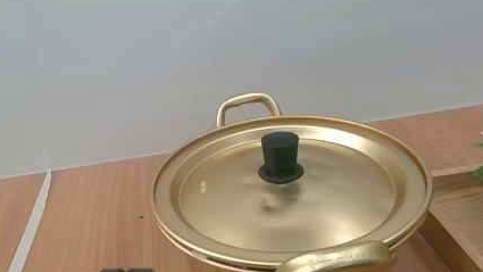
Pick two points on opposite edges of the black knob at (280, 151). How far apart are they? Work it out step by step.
Actual size ~ 3.3 cm
Edge pixels: (280, 131), (280, 183)
Size in pixels = 183 - 131 = 52 px
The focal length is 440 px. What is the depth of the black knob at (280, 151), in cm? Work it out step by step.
Distance = focal length * actual size / size in pixels = 440 * 3.3 / 52 = 27.9 cm
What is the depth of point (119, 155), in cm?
50.6
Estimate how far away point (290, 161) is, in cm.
27.1
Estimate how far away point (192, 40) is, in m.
0.439
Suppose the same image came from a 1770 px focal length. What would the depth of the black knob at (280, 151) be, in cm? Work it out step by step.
Distance = focal length * actual size / size in pixels = 1770 * 3.3 / 52 = 112.3 cm
